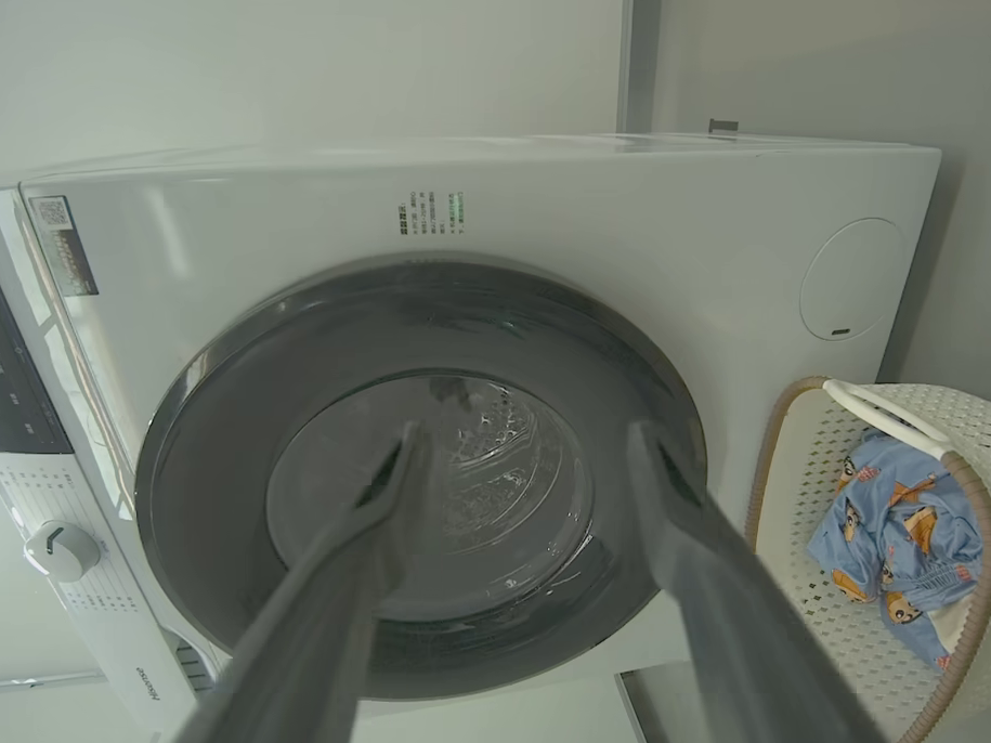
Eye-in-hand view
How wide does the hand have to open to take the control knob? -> 53 mm
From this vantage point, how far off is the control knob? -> 433 mm
